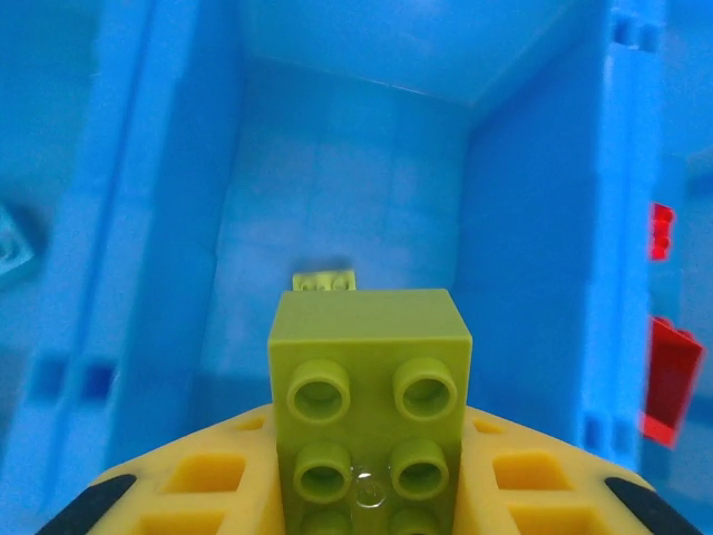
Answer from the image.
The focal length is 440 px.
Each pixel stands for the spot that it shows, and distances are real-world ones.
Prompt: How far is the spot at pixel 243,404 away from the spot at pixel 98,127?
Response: 14.7 cm.

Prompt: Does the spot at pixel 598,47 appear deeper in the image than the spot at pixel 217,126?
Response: No.

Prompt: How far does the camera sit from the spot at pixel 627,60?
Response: 14.7 cm.

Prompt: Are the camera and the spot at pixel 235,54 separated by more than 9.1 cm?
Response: Yes.

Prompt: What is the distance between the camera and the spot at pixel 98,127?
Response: 11.4 cm.

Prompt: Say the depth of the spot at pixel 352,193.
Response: 23.6 cm.

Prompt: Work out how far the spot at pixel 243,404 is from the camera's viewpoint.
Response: 21.7 cm.

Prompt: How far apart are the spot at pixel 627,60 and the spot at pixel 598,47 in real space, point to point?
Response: 1.1 cm.

